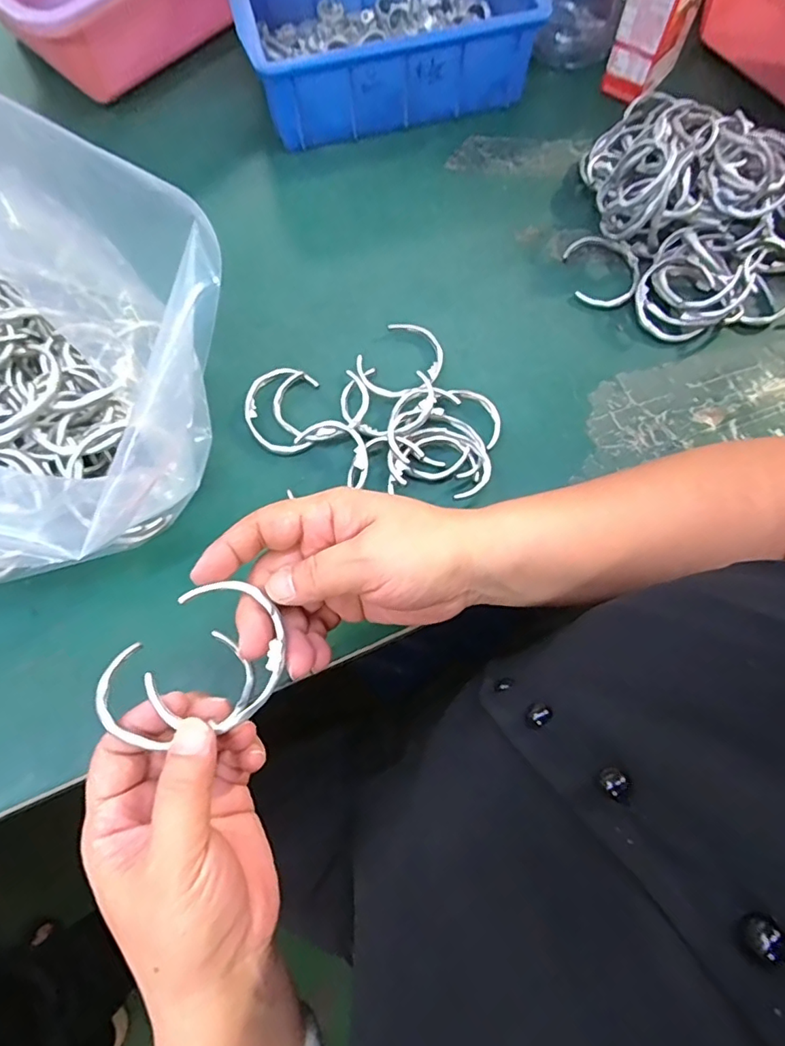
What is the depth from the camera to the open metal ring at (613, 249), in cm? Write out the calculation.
Opposite edges: (562, 260), (638, 260)
Actual size across the view ≈ 6.0 cm
Apparent size = 638 − 562 = 76 px
Focal length ≈ 530 px
Depth = focal length × actual size ÷ apparent size = 530 × 6.0 ÷ 76 = 41.8 cm
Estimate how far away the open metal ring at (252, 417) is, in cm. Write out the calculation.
Opposite edges: (281, 367), (281, 456)
Actual size across the view ≈ 6.3 cm
Apparent size = 456 − 367 = 89 px
Depth = focal length × actual size ÷ apparent size = 530 × 6.3 ÷ 89 = 37.5 cm
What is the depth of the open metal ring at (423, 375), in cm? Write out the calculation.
Opposite edges: (356, 360), (443, 360)
Actual size across the view ≈ 6.4 cm
Apparent size = 443 − 356 = 87 px
Depth = focal length × actual size ÷ apparent size = 530 × 6.4 ÷ 87 = 39.0 cm
